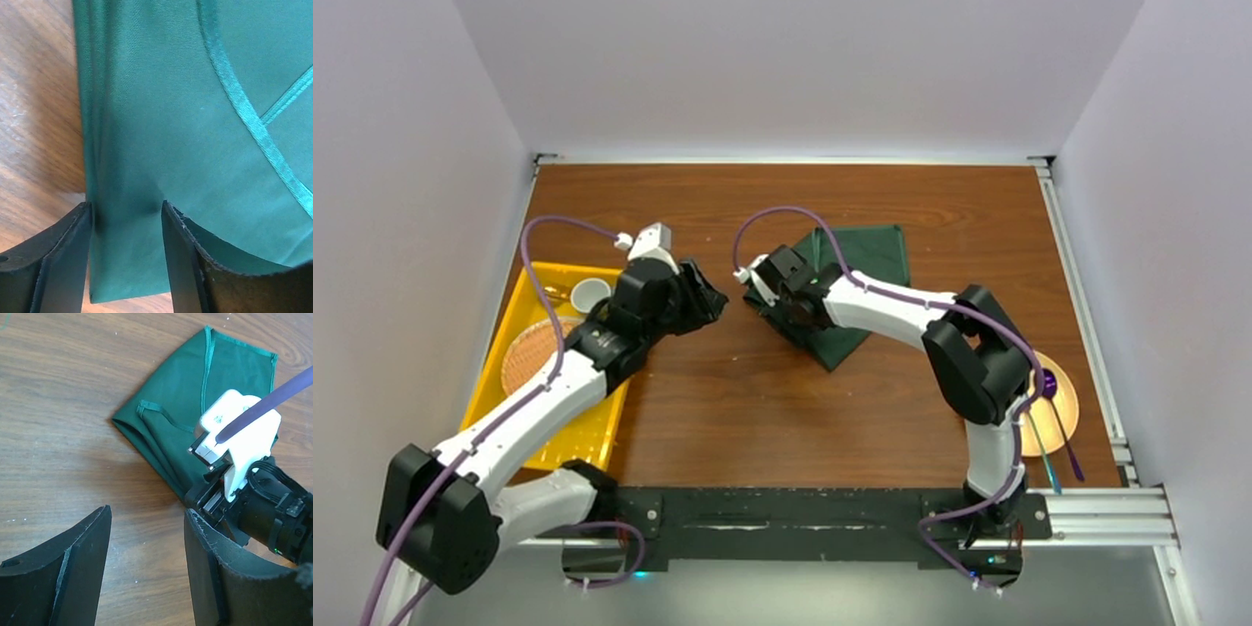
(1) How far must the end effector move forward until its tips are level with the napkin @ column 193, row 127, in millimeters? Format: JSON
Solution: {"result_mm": 37}
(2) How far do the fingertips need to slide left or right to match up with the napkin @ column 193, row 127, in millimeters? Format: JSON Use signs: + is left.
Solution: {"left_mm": -38}
